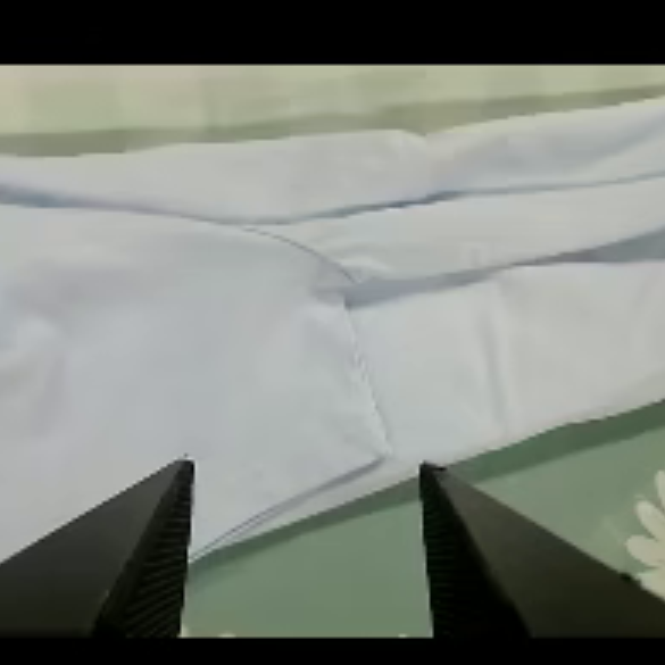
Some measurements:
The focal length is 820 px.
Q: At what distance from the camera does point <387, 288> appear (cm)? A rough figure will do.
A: 40cm
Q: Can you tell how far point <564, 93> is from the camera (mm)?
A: 455mm
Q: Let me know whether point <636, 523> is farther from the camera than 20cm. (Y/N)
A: Y
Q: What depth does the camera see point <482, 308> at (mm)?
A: 417mm
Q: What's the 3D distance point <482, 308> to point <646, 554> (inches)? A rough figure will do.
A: 6in
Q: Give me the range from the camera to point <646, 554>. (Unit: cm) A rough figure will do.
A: 43cm
